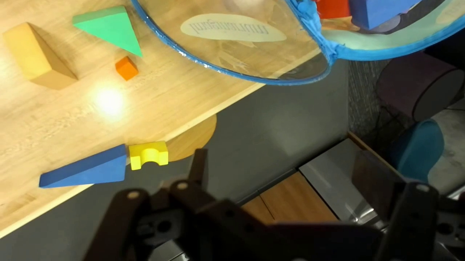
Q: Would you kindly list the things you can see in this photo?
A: A wooden table with colourful toy blocks, a clear bag with blue trim, a grey floor and part of a dark gripper are in view.
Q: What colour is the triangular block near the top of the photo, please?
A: Green.
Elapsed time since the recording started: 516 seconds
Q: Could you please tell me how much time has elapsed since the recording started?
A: 516 seconds.
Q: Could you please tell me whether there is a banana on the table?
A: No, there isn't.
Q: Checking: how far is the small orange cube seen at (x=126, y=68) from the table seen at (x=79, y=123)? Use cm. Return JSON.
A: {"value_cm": 14.5}
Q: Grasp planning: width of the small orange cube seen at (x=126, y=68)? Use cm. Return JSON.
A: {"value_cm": 3.0}
